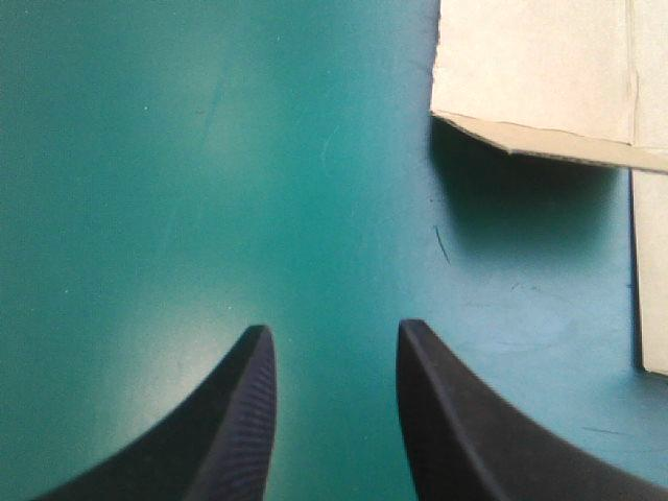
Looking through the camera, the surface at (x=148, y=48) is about 31.1cm away.
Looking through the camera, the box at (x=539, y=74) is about 26.1cm away.
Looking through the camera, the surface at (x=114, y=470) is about 6.6cm away.
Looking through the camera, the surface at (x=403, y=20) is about 28.5cm away.
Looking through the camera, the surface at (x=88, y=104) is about 30.6cm away.
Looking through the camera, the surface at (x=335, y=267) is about 25.2cm away.
